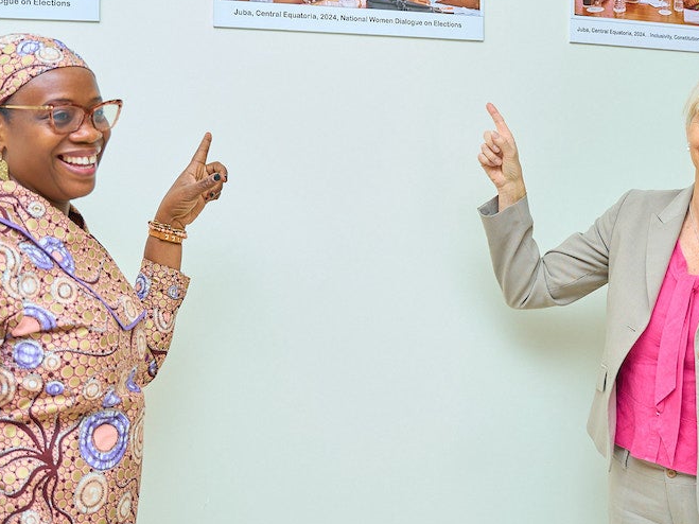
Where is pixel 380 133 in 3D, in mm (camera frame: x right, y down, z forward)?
(73, -302, 2259)

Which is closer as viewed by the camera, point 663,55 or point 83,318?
point 83,318

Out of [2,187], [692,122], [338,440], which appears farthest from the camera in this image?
[338,440]

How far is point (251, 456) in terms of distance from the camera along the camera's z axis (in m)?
2.21

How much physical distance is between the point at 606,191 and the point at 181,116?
1.09 meters

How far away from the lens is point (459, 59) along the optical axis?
2302mm

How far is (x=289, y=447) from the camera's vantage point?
223 centimetres

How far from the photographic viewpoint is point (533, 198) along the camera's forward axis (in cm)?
239

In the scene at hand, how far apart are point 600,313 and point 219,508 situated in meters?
1.07

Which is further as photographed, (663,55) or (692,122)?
(663,55)

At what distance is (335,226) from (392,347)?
1.04ft

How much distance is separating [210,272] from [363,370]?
0.43 m

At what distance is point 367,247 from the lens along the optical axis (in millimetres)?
2268

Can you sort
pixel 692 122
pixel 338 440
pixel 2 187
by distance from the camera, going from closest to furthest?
pixel 2 187
pixel 692 122
pixel 338 440

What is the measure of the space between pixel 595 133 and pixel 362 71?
0.64 metres

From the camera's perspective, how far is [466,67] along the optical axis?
7.57ft

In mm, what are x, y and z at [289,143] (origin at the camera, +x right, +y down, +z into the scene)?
(-136, -269, 2202)

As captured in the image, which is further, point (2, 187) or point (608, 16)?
point (608, 16)

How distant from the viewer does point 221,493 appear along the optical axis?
7.18ft

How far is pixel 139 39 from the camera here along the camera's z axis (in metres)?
2.09

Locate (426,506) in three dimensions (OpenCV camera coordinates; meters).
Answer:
(0.19, 0.59, 2.32)

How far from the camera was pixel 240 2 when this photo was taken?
84.4 inches

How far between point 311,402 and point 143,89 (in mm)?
793
